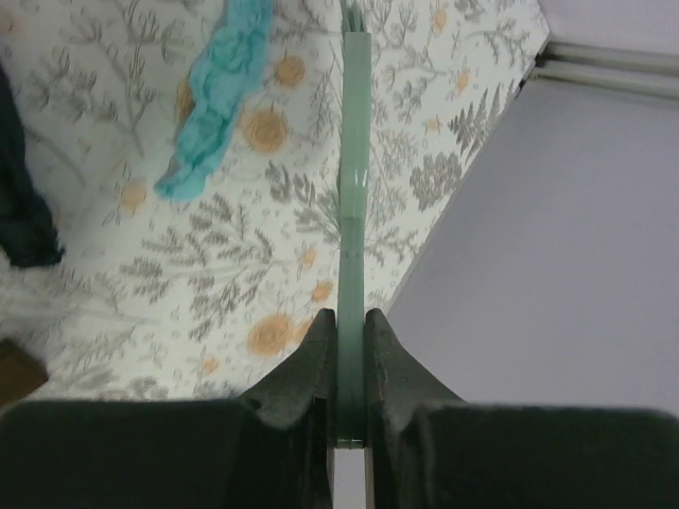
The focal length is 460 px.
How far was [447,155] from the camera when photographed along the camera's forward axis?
40.7cm

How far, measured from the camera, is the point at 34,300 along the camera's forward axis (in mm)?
249

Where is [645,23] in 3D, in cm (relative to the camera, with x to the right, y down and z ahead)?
(24.8, -18.7, 36.2)

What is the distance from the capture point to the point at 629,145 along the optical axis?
40.3 cm

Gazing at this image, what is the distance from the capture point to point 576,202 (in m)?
0.42

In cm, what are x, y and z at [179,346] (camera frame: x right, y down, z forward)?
(-10.9, 6.3, 31.7)

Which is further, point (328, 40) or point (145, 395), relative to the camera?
point (145, 395)

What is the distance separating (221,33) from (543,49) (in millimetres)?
354

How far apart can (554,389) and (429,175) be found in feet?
0.70

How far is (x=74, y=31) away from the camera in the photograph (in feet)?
0.70

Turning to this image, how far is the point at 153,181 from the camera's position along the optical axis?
262 millimetres

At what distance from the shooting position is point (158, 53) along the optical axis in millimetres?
237

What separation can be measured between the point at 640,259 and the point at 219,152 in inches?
13.51

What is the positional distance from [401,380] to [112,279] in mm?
234

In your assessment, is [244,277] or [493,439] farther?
[244,277]

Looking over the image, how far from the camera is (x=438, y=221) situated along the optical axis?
43.7cm

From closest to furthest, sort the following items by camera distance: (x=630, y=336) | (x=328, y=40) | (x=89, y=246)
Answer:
(x=89, y=246) < (x=328, y=40) < (x=630, y=336)

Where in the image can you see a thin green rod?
(353,159)
